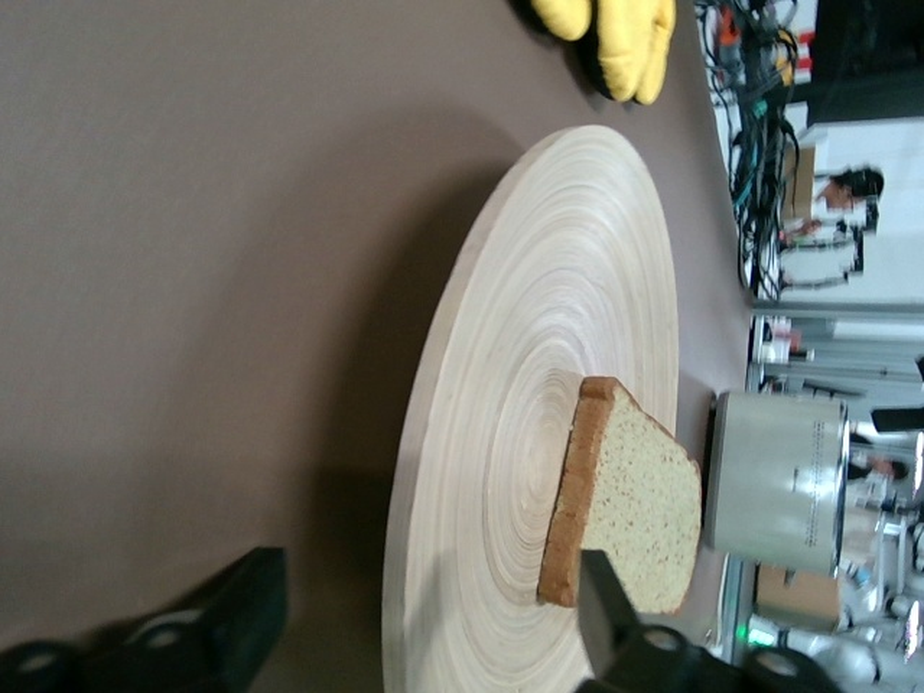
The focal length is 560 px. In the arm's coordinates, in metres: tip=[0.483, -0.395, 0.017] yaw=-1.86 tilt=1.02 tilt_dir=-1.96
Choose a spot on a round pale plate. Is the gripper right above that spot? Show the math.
Round pale plate: at (559, 296)
Where the gripper would land: (431, 564)
Gap right in the picture: about 0.111 m
Gap up in the picture: about 0.070 m
Picture right, in the arm's axes = (cos(yaw), sin(yaw)) = (cos(-1.86), sin(-1.86)) = (-0.285, -0.958)
Picture up, in the arm's axes = (-sin(yaw), cos(yaw)) = (0.958, -0.285)
Move = gap right * picture right + gap up * picture up = 0.111 * (-0.285, -0.958) + 0.070 * (0.958, -0.285) = (0.035, -0.126) m
New position = tip + move = (0.483, -0.395) + (0.035, -0.126) = (0.518, -0.521) m
Length of the move = sqrt(0.035^2 + (-0.126)^2) = 0.131 m
Lined up (within 0.02 m)? 0.131 >= 0.02, so no
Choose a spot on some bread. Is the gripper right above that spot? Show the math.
Bread: at (630, 501)
Where the gripper would land: (431, 564)
Gap right in the picture: about 0.159 m
Gap up in the picture: about -0.041 m (as if seen from straight overhead; perspective puts the point's pixel above the landing spot)
Picture right, in the arm's axes = (cos(yaw), sin(yaw)) = (cos(-1.86), sin(-1.86)) = (-0.285, -0.958)
Picture up, in the arm's axes = (-sin(yaw), cos(yaw)) = (0.958, -0.285)
Move = gap right * picture right + gap up * picture up = 0.159 * (-0.285, -0.958) + (-0.041) * (0.958, -0.285) = (-0.085, -0.141) m
New position = tip + move = (0.483, -0.395) + (-0.085, -0.141) = (0.398, -0.536) m
Length of the move = sqrt((-0.085)^2 + (-0.141)^2) = 0.165 m
Lined up (within 0.02 m)? 0.165 >= 0.02, so no
